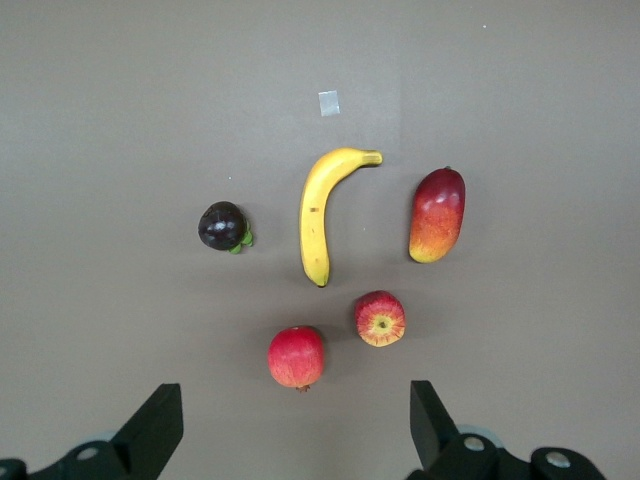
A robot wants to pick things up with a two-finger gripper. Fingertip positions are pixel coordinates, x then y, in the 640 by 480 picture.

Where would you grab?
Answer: [[403, 214], [467, 216]]

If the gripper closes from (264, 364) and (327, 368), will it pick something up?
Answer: Yes

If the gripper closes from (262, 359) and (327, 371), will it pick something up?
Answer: Yes

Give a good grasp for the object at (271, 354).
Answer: [[263, 349], [329, 362]]

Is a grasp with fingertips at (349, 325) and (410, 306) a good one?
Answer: Yes

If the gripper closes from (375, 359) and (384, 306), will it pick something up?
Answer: No

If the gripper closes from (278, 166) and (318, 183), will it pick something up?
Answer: No

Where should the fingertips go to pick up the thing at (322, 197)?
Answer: [[294, 196], [334, 213]]

